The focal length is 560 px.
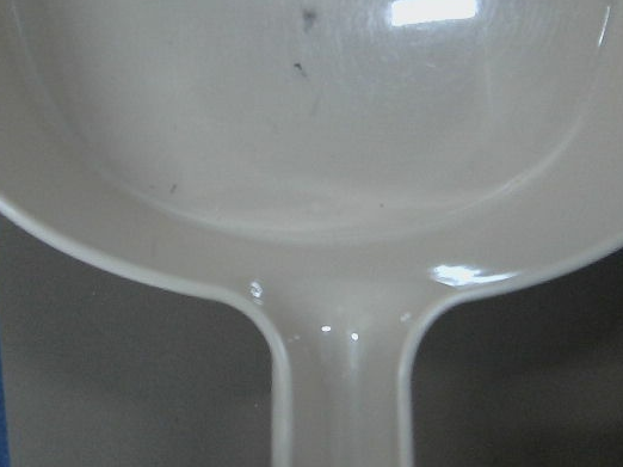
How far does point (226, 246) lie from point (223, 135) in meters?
0.042

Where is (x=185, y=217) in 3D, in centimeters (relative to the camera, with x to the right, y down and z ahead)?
(-4.0, -0.5, 17.7)

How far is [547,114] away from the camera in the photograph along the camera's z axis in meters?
0.182

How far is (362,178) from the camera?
0.600ft

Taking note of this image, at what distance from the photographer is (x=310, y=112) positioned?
0.184 metres

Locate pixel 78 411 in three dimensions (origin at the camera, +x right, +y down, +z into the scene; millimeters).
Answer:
(-96, 73, 224)

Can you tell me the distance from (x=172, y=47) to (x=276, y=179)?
5.6cm

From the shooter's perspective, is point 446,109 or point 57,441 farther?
point 57,441

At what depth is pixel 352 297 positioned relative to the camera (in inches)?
5.50

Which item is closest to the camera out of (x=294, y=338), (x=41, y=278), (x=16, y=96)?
(x=294, y=338)

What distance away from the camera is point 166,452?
0.229 m

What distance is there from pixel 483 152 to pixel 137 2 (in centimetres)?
12.4

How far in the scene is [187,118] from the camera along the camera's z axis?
7.25 inches

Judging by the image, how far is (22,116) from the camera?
164 millimetres

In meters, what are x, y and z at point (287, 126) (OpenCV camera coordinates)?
(-0.008, -0.036, 0.184)

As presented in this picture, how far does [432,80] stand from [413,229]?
51 millimetres

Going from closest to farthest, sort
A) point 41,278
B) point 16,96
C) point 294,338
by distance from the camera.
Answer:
point 294,338 → point 16,96 → point 41,278

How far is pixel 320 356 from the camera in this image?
13.1 cm

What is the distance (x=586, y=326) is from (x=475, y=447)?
0.070 meters

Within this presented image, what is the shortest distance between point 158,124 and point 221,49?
0.107 feet

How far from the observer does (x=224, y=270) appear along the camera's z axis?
0.149 metres

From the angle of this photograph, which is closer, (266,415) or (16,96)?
(16,96)

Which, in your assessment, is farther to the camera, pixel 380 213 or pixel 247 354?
pixel 247 354
